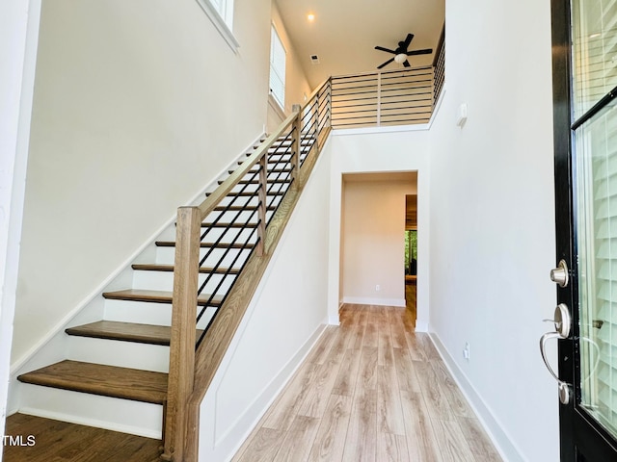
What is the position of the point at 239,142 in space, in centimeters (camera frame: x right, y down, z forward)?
(-91, -116, 404)

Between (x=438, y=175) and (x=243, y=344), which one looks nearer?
(x=243, y=344)

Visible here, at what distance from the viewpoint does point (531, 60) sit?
139 cm

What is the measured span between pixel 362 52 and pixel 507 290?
6.34m

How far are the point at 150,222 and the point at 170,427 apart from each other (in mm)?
1690

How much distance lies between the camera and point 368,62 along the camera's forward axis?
6844 millimetres

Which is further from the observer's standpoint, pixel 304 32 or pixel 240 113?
pixel 304 32

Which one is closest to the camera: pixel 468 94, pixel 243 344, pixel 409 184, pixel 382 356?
pixel 243 344

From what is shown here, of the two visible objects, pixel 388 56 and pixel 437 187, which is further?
pixel 388 56

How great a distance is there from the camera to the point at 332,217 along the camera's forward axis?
4375 millimetres

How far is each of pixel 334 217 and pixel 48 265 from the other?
3239 millimetres

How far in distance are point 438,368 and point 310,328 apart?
1284 millimetres

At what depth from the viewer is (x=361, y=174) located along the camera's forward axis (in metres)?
4.94

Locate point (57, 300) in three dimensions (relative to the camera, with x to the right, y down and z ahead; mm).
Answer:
(-1463, 407, 1790)

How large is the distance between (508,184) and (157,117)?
2.59 metres

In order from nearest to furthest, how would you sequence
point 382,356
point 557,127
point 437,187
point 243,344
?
point 557,127, point 243,344, point 382,356, point 437,187

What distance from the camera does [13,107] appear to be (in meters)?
0.44

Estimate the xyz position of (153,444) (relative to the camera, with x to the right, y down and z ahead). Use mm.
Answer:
(-691, 954, 1372)

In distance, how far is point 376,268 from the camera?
597 centimetres

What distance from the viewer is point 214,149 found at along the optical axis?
3447 mm

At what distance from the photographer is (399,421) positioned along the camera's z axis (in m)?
1.91

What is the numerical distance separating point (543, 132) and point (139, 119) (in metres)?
2.56

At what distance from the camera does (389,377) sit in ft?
8.43
